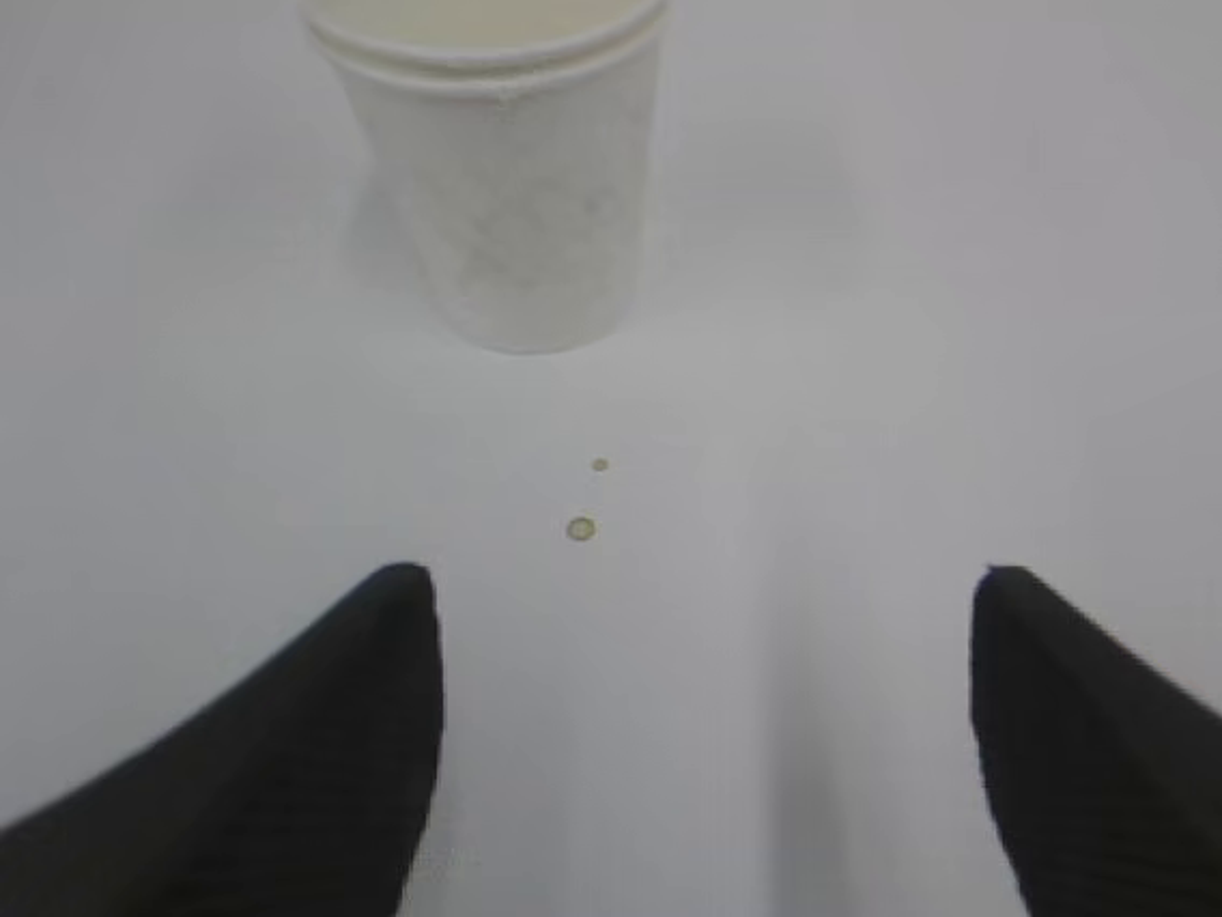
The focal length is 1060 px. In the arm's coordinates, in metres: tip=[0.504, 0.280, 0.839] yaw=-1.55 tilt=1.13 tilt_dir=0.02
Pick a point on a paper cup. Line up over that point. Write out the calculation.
Paper cup: pixel (500, 123)
Spot straight below the gripper: (695, 893)
Error right in the picture ≈ -0.041 m
Error up in the picture ≈ 0.117 m
Picture right, in the arm's axes = (cos(yaw), sin(yaw)) = (cos(-1.55), sin(-1.55)) = (0.021, -1.000)
Picture up, in the arm's axes = (-sin(yaw), cos(yaw)) = (1.000, 0.021)
Move = error right × picture right + error up × picture up = -0.041 × (0.021, -1.000) + 0.117 × (1.000, 0.021) = (0.116, 0.043) m
Target = tip + move = (0.504, 0.280) + (0.116, 0.043) = (0.620, 0.323) m
Length of the move = √(0.116² + 0.043²) = 0.124 m
Lined up already (within 0.02 m)? 0.124 ≥ 0.02, so no
